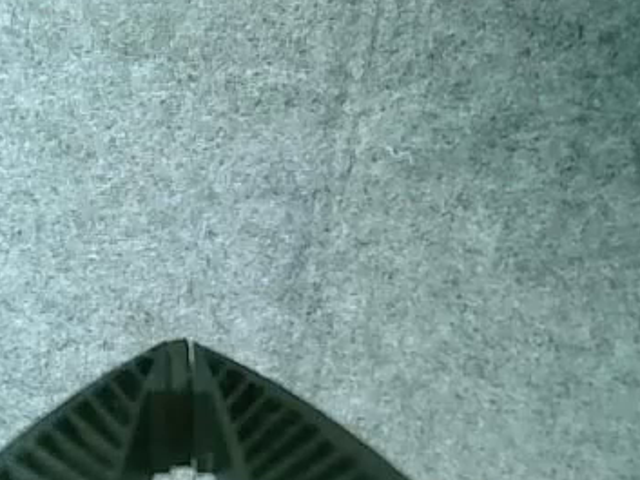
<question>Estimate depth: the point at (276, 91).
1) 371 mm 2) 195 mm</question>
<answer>2) 195 mm</answer>
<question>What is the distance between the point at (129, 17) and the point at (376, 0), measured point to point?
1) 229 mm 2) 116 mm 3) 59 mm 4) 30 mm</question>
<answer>3) 59 mm</answer>
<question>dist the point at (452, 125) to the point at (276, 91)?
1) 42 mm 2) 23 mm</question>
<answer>1) 42 mm</answer>
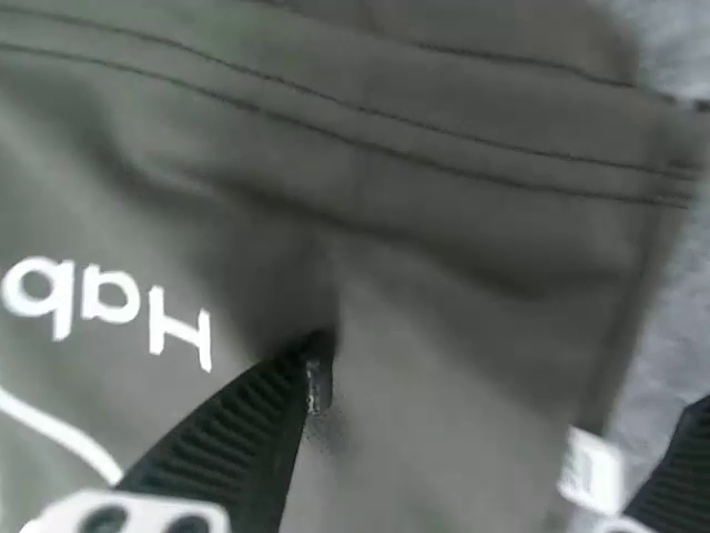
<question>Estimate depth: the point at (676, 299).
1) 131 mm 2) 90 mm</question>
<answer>1) 131 mm</answer>
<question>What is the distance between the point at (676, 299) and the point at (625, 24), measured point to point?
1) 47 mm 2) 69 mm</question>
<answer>2) 69 mm</answer>
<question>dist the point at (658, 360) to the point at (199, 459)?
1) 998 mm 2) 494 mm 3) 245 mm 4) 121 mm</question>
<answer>4) 121 mm</answer>
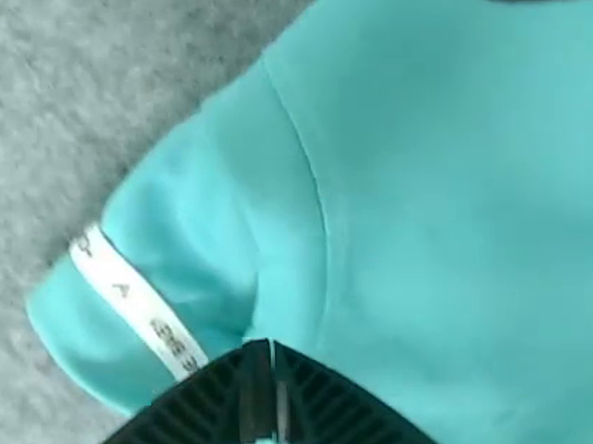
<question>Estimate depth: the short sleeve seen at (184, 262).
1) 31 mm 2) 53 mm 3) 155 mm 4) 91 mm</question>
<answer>3) 155 mm</answer>
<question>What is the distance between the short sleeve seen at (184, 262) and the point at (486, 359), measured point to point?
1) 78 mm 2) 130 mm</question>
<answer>1) 78 mm</answer>
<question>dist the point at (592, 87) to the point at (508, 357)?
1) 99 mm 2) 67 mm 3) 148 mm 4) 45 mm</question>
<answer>2) 67 mm</answer>
